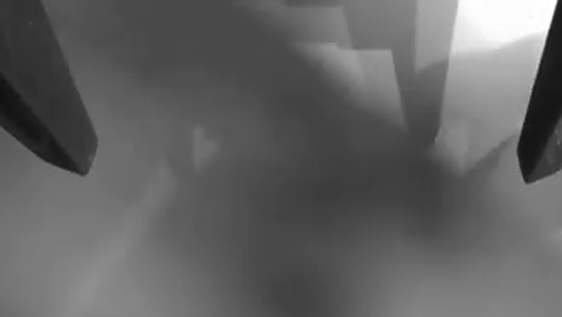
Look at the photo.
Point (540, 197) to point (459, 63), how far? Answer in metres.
0.063m
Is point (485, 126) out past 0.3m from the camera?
No
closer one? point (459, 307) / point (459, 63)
Point (459, 63)
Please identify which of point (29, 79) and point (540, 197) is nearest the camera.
Point (29, 79)
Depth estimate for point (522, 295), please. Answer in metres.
0.223m
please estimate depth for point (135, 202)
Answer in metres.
0.234m
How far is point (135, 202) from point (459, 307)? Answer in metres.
0.142m
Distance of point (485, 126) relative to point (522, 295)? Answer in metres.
0.078m
